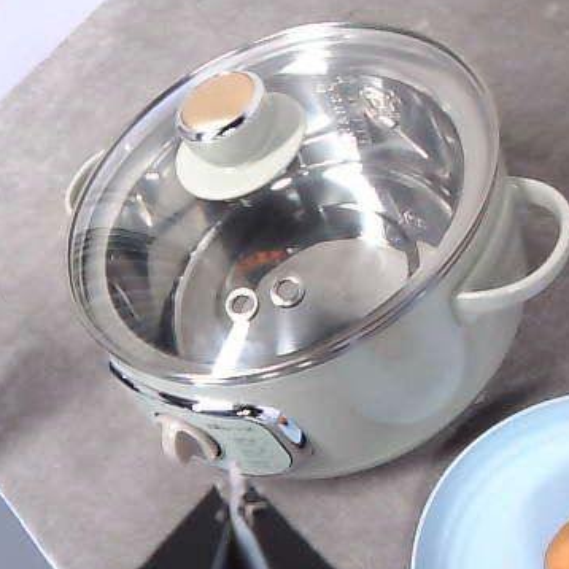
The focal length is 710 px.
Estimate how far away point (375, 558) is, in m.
0.394
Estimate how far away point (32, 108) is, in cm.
77.2
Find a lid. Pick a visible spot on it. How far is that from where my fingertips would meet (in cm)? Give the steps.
Where the fingertips would meet: pixel (234, 501), depth ≈ 13.4 cm
Lid: pixel (266, 218), depth ≈ 49.0 cm
Forward = object depth - fingertip depth = 49.0 - 13.4 = 35.6 cm
Right of the fingertips ≈ 2.1 cm
Down from the fingertips ≈ -12.5 cm
Distance = √(forward² + right² + down²) = √(35.6² + 2.1² + (-12.5)²) = 37.8 cm
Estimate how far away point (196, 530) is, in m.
0.107
